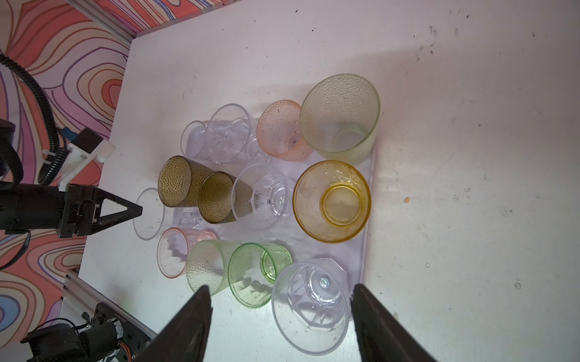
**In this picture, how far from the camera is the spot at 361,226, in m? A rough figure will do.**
It's 0.20 meters away.

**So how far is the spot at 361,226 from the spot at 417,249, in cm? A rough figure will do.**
I'd say 11 centimeters.

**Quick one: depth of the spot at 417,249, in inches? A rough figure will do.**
I'd estimate 10 inches.

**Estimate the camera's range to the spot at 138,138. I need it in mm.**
About 557 millimeters.

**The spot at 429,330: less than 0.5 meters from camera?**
Yes.

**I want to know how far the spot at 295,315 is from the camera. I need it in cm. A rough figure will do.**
About 24 centimeters.

